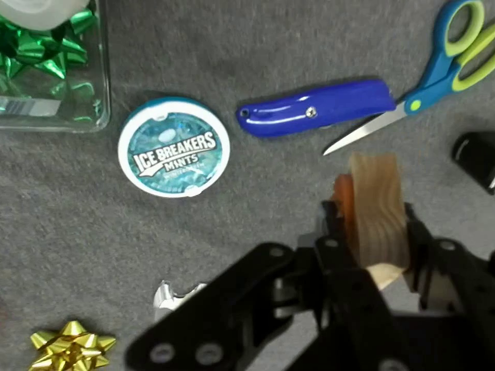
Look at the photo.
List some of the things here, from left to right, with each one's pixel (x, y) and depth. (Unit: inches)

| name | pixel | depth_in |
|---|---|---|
| round mint container | [168, 147] | 10.8 |
| blue utility knife | [327, 105] | 12.2 |
| silver metal object | [385, 119] | 13.6 |

